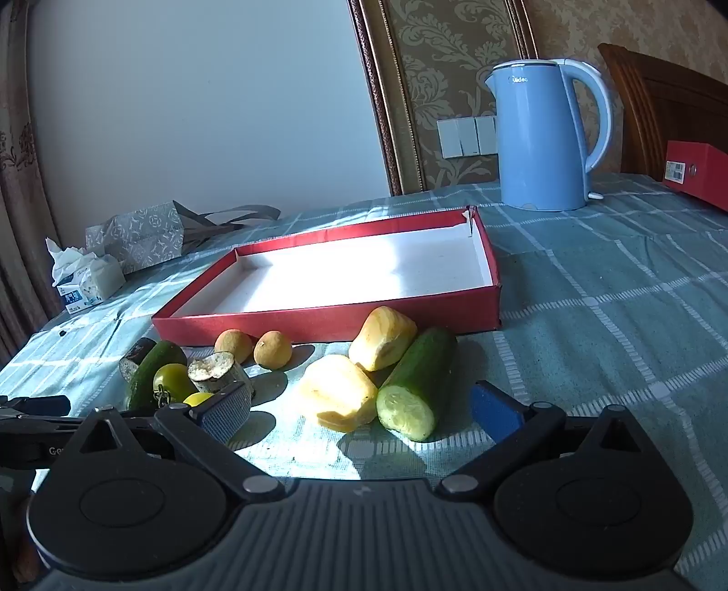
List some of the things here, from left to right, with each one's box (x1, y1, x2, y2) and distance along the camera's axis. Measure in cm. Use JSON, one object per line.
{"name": "tissue pack", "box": [56, 255, 125, 314], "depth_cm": 49.6}
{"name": "gray patterned bag", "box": [86, 201, 280, 275], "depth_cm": 59.8}
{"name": "cut eggplant piece", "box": [118, 337, 156, 383], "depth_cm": 24.0}
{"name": "green cucumber", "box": [128, 341, 187, 410], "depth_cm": 20.8}
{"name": "red box", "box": [152, 207, 500, 346], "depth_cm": 32.5}
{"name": "green tomato", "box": [153, 363, 197, 402], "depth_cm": 20.5}
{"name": "cut eggplant piece", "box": [187, 352, 249, 393], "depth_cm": 20.2}
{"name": "small brown round fruit", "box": [214, 329, 253, 363], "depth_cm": 24.8}
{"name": "small brown round fruit", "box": [253, 331, 292, 370], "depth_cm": 23.4}
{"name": "peeled yellow potato", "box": [294, 355, 377, 432], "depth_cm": 17.8}
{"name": "peeled yellow potato", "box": [348, 306, 417, 371], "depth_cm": 19.3}
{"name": "green cucumber", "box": [376, 327, 457, 441], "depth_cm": 15.7}
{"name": "white wall switch", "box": [437, 119, 463, 159], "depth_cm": 66.3}
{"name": "white wall switch", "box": [456, 117, 480, 156], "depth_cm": 66.2}
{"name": "white wall switch", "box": [475, 115, 498, 155], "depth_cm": 64.9}
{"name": "blue electric kettle", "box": [484, 59, 612, 211], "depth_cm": 40.9}

